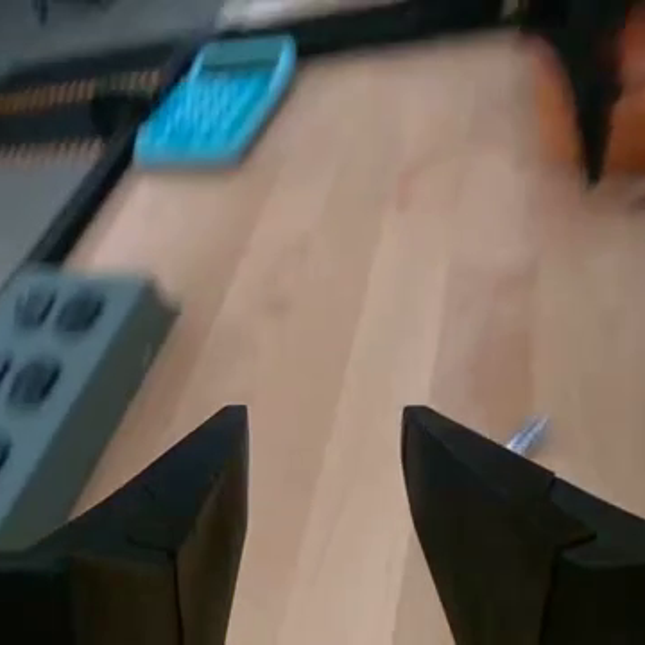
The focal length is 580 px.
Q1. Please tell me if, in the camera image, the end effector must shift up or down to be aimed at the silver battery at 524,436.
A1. down

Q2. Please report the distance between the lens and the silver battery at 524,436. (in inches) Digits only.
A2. 10.2

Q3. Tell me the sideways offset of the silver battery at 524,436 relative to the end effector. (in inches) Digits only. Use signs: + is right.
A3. +3.8

